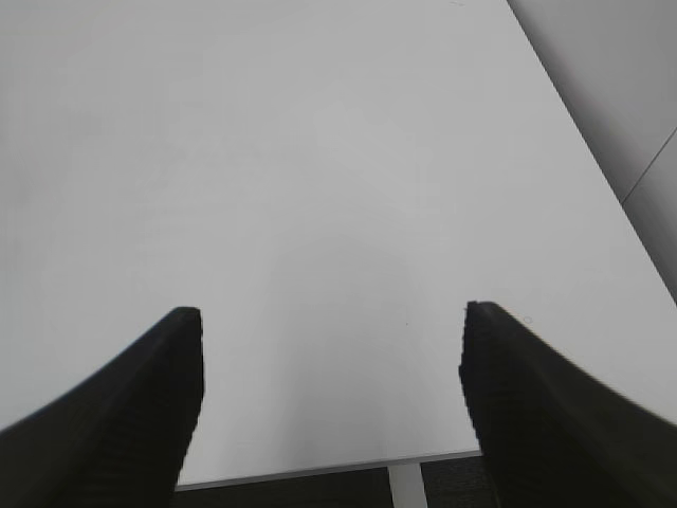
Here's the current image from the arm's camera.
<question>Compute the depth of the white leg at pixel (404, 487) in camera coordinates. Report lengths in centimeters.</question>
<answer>Around 32.7cm</answer>
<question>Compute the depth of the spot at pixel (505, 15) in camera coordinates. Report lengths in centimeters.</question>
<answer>Around 60.6cm</answer>
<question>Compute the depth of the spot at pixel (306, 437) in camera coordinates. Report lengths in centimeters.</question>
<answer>Around 32.2cm</answer>
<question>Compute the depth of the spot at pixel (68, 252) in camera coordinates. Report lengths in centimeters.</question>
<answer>Around 39.4cm</answer>
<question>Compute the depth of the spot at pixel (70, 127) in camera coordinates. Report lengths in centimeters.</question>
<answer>Around 47.1cm</answer>
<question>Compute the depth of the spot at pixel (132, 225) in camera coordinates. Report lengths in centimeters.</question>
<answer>Around 41.1cm</answer>
